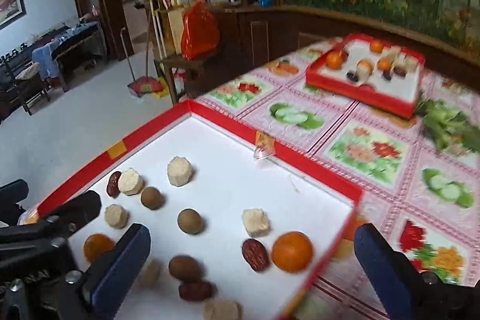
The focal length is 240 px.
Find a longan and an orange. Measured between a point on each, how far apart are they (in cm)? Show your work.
Longan: at (190, 220), depth ~ 20.4 cm
Orange: at (292, 250), depth ~ 16.9 cm
Difference in the image plane ~ 8.5 cm
Depth difference = 20.4 - 16.9 = 3.5 cm
Distance = sqrt(difference in the image plane**2 + depth difference**2) = sqrt(8.5**2 + 3.5**2) = 9.2 cm
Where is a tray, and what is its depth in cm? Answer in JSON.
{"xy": [226, 122], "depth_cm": 30.4}
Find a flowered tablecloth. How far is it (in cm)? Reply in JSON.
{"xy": [450, 193], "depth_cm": 22.1}
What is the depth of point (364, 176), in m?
0.258
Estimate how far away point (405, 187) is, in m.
0.238
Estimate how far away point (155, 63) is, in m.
2.074
